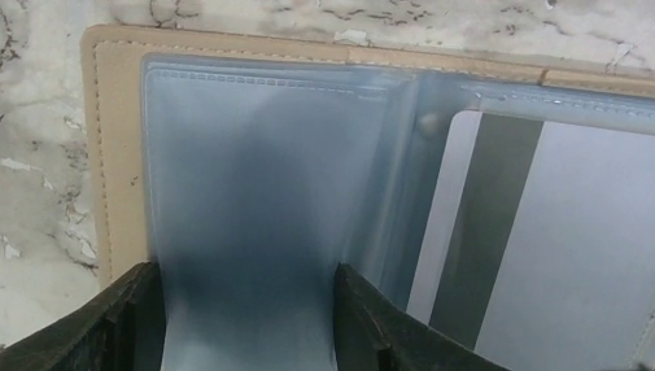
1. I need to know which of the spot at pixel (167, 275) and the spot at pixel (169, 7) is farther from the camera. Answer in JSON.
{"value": "spot at pixel (167, 275)"}
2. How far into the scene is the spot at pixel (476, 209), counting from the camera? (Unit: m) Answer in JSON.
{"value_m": 0.137}
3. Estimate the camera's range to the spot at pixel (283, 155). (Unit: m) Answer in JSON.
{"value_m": 0.136}
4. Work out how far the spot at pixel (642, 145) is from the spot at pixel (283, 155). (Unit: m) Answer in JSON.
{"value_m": 0.083}
